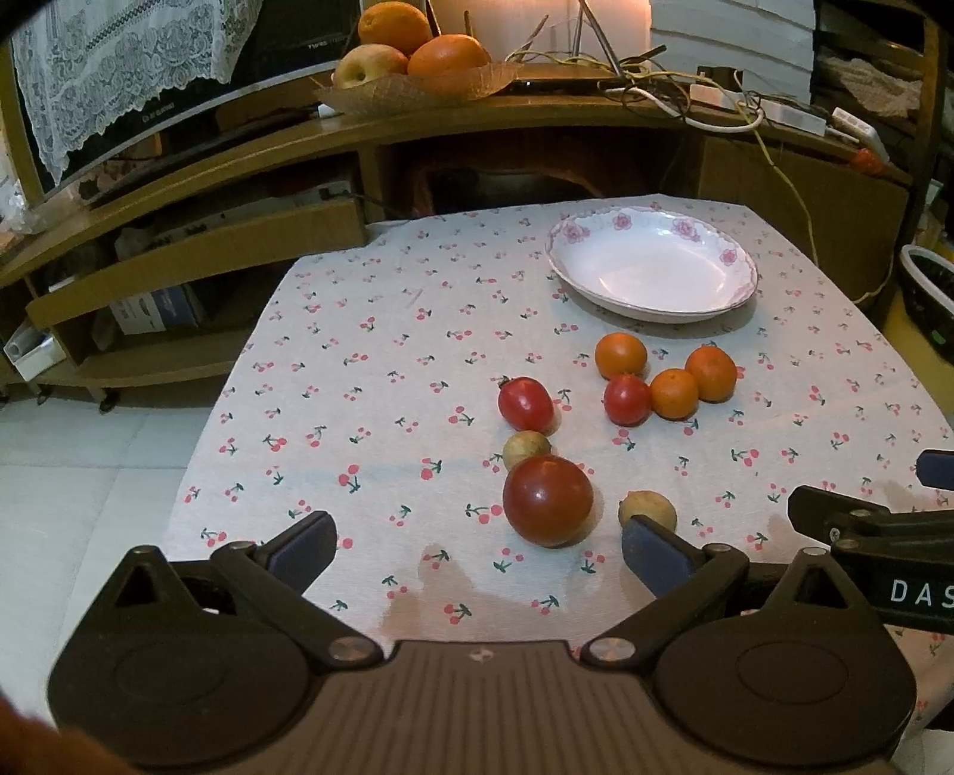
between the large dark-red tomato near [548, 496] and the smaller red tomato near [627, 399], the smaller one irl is the smaller red tomato.
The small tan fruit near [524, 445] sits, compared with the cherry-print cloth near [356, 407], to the right in the photo.
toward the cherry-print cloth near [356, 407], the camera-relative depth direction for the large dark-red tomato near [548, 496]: farther
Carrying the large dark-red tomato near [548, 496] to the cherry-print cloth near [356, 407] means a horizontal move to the left in the frame.
